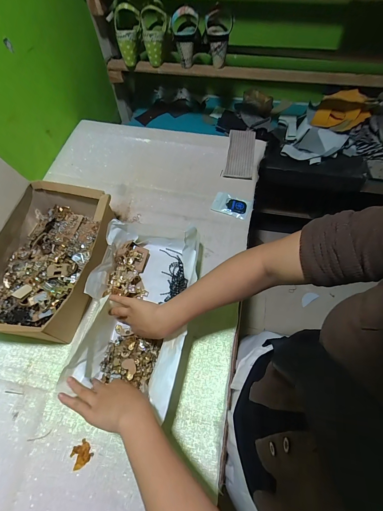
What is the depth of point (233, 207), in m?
0.70
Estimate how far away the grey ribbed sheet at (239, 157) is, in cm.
77.8
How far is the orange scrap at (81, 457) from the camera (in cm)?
44.7
